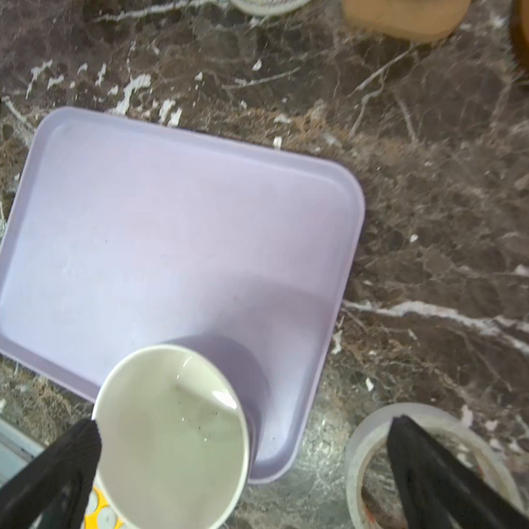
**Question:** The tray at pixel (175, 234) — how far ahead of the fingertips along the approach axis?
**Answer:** about 6.8 inches

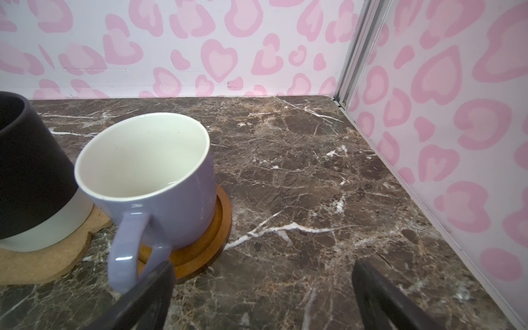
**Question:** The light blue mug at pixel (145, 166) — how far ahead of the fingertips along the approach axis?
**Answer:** about 3.8 inches

